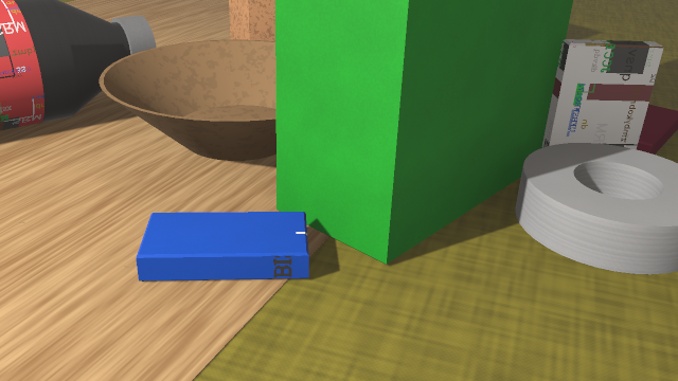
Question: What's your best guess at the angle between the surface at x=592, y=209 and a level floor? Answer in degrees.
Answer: 1 deg

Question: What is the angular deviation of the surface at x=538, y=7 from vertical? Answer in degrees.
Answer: 0 deg

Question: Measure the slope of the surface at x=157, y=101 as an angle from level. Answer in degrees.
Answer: 43 deg

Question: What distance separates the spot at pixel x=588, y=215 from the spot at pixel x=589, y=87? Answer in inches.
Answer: 3 in

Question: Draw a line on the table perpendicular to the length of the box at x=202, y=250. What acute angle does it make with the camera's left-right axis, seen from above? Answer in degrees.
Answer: 84 deg

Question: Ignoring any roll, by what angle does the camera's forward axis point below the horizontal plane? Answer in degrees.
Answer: 27 deg

